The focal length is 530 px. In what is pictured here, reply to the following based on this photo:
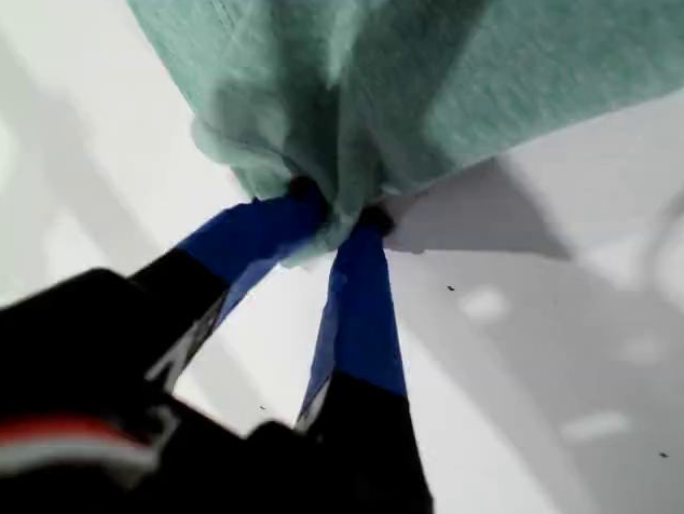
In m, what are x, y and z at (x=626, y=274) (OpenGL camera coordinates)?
(0.065, -0.004, -0.122)

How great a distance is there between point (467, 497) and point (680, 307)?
104 millimetres

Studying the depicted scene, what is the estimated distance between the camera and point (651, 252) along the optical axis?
11.7 centimetres

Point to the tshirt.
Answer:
(428, 73)

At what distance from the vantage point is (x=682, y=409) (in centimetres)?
13.2

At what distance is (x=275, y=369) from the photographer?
8.00 inches

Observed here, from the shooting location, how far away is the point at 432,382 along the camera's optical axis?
167 millimetres

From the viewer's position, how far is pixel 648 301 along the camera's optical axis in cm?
12.2

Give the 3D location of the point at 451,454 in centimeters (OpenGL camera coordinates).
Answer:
(3.7, -6.6, -17.9)

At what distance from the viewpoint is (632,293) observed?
12.3 centimetres

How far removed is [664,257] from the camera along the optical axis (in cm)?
11.6

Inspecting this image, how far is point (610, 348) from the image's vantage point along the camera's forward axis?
13.3 cm
